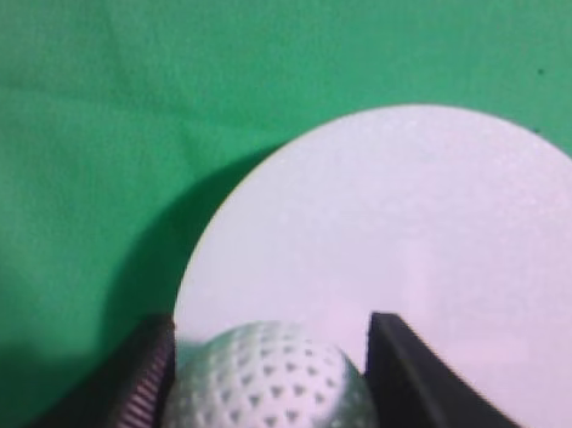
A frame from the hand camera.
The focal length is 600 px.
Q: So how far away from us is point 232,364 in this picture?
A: Roughly 9.9 centimetres.
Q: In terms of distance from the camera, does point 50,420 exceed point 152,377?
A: No.
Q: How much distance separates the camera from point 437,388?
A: Roughly 9.1 centimetres.
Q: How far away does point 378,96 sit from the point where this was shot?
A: Roughly 16.1 centimetres.
